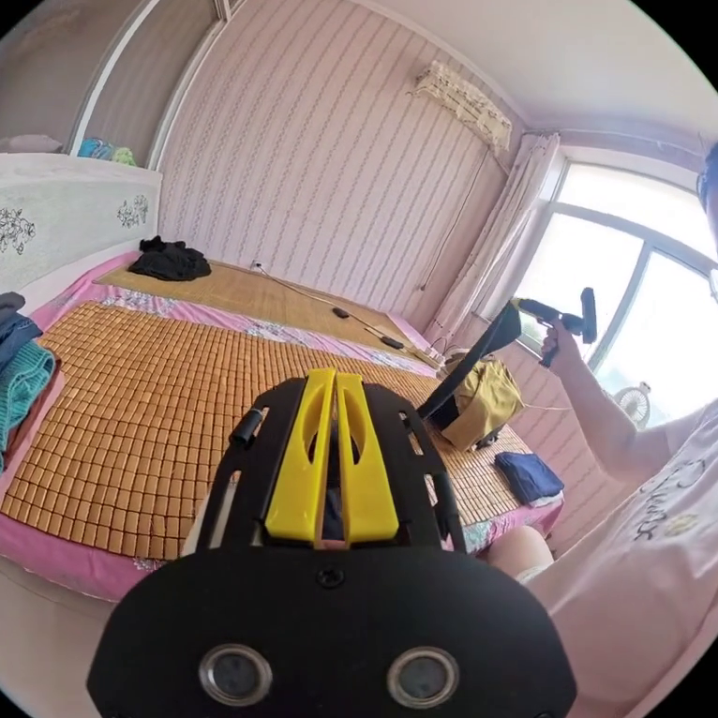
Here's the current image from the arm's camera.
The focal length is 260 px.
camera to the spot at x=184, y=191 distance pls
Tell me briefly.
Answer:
Estimated at 1.33 metres.
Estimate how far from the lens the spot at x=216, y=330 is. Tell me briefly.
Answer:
About 0.90 metres from the camera.
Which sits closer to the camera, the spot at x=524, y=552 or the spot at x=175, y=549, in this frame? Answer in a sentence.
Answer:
The spot at x=175, y=549 is the nearer one.
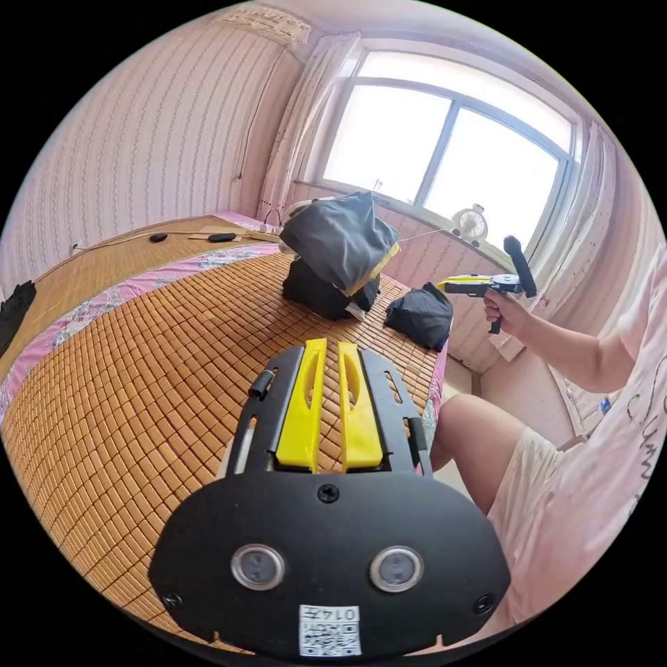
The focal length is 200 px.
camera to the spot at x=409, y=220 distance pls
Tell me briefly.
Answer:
Estimated at 1.25 metres.
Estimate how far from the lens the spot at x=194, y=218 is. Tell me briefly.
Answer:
About 1.07 metres from the camera.
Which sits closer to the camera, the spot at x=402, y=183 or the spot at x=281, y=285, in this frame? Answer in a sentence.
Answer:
The spot at x=281, y=285 is the nearer one.
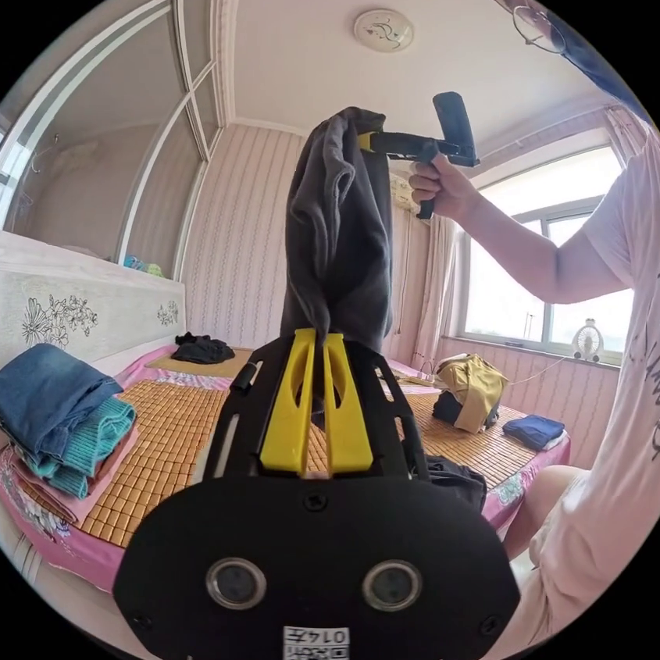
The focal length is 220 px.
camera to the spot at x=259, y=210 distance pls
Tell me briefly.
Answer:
Estimated at 1.85 metres.
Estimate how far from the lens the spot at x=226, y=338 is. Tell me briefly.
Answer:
About 1.90 metres from the camera.
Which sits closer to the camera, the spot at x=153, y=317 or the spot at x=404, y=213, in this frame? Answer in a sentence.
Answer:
The spot at x=153, y=317 is the nearer one.
